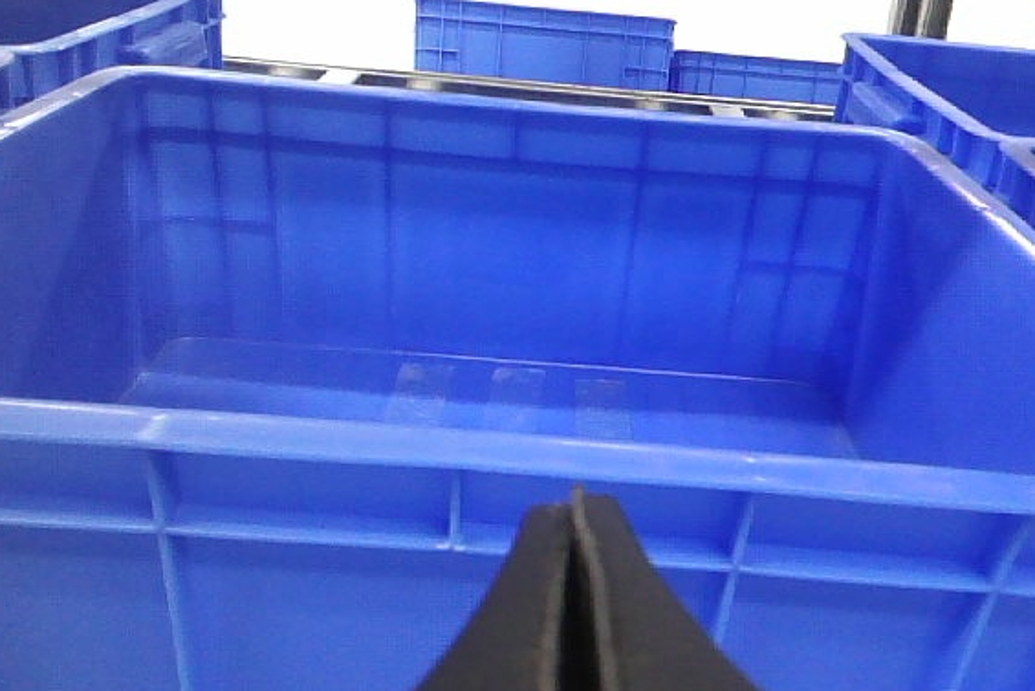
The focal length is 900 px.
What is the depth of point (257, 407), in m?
0.489
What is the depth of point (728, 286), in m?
0.525
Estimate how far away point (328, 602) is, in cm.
22.8
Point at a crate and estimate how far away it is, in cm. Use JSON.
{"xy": [460, 35], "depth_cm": 152.9}
